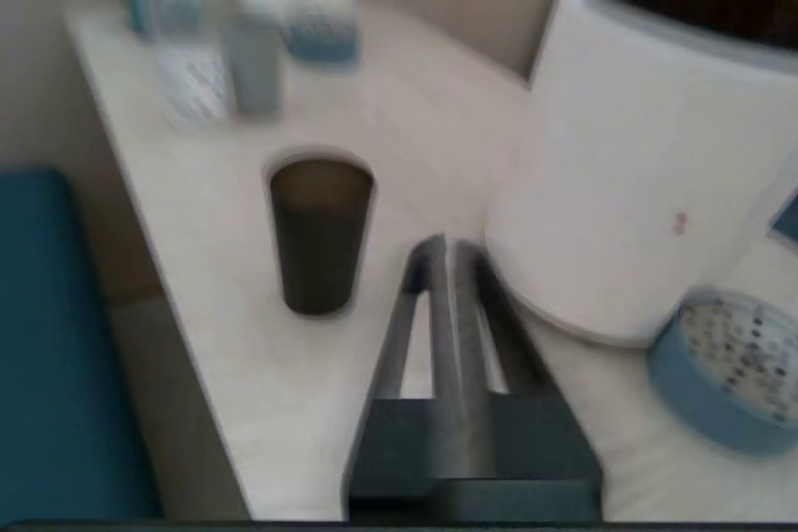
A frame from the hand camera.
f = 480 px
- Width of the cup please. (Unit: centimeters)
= 6.5
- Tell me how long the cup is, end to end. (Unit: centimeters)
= 12.7
